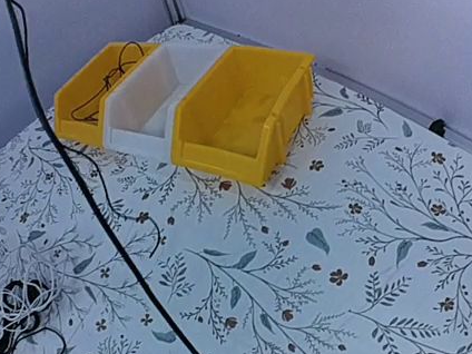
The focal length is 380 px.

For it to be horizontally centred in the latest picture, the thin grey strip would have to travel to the left.
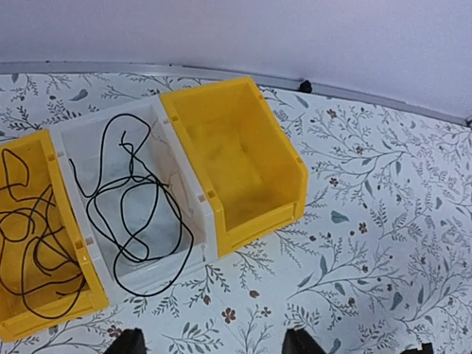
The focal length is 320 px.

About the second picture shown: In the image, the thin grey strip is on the left.
